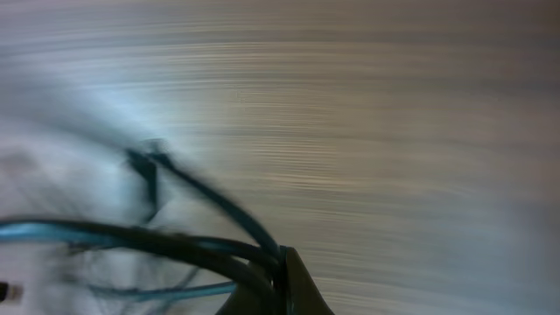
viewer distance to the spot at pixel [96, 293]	11.5 inches.
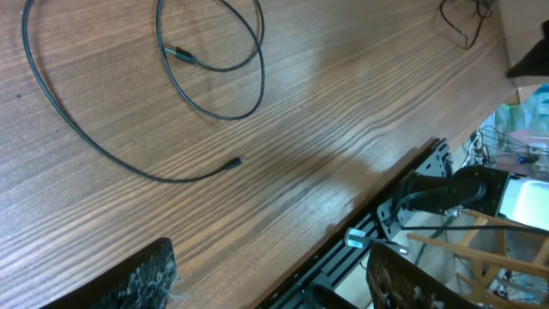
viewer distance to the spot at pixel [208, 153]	13.0 inches.
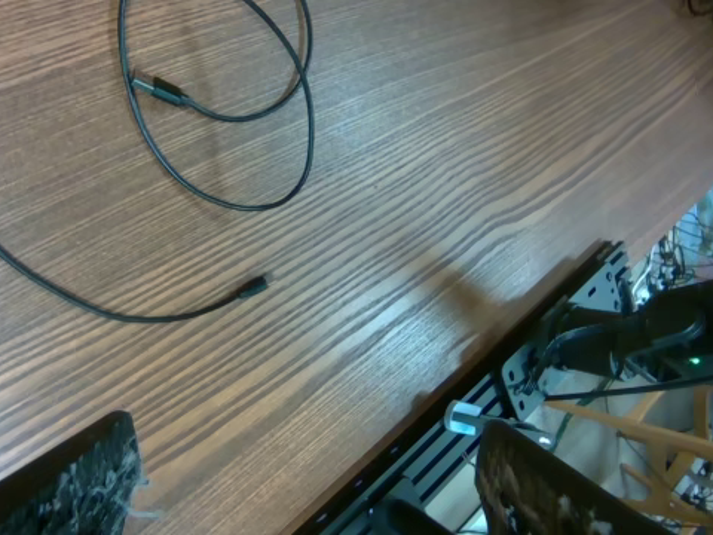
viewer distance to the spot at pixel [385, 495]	15.0 inches.
